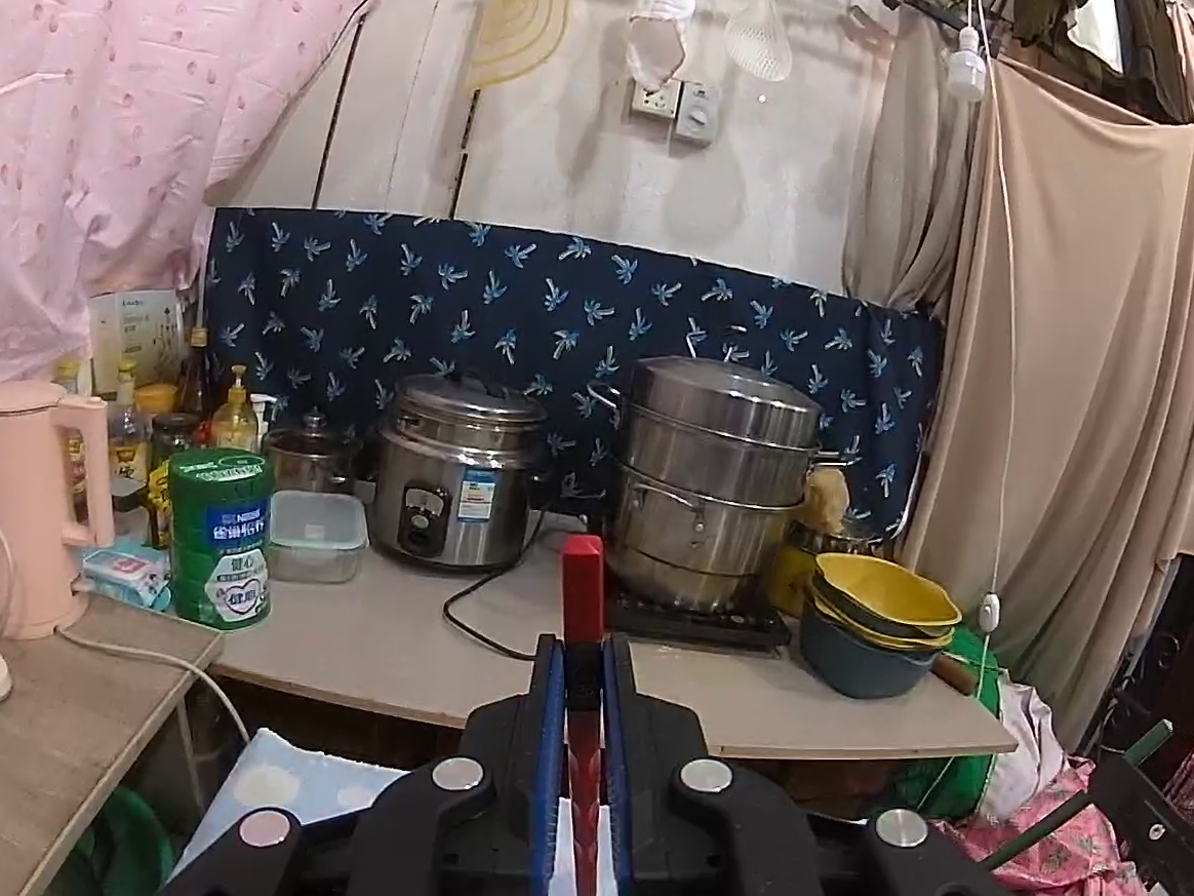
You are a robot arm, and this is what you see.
width across the steel steamer pot at (714,453):
251 mm
